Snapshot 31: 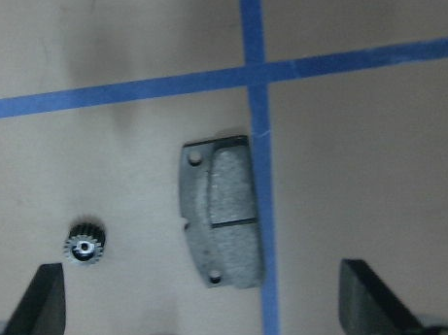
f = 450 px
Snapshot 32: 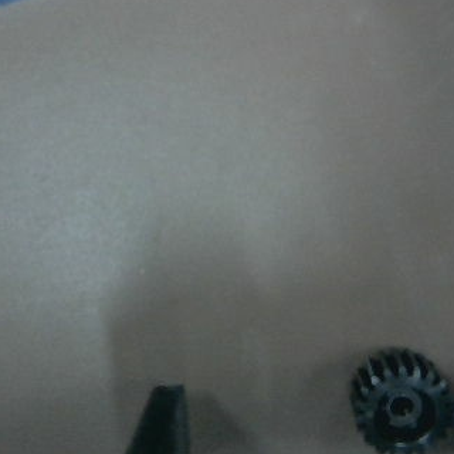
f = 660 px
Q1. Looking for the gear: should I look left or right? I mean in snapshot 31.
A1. left

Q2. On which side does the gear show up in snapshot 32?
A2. right

